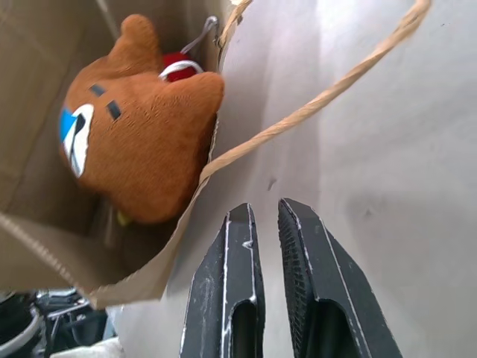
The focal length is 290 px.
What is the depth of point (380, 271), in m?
0.10
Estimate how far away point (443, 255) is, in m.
0.09
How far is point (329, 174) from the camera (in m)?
0.13
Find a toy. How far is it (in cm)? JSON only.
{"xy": [136, 130], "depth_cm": 14.4}
